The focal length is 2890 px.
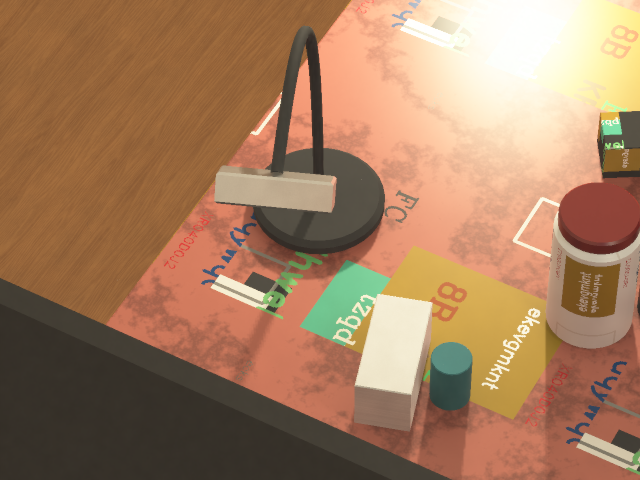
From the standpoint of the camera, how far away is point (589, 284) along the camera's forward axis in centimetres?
242.5

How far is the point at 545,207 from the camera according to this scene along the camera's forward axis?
102.40 inches

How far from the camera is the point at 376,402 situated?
2.42 m

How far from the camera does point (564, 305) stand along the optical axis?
246.2cm

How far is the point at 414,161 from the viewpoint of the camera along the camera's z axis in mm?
2636

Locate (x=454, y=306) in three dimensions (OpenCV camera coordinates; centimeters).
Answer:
(11.8, 5.8, 252.9)

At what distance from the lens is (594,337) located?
8.136 ft

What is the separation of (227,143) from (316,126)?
1.38m

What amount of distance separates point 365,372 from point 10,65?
1654 millimetres

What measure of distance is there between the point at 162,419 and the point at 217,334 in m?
0.43

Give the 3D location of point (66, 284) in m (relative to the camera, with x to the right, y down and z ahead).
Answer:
(-0.327, 0.057, 3.720)

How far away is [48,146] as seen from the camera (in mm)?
3871

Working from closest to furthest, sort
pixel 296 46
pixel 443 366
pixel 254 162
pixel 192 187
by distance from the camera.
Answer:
1. pixel 296 46
2. pixel 443 366
3. pixel 254 162
4. pixel 192 187

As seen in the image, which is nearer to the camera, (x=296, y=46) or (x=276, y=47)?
(x=296, y=46)

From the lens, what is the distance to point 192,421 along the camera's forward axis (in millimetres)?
2064

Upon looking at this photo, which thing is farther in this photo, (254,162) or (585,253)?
(254,162)

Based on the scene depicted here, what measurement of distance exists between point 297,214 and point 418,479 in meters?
0.62
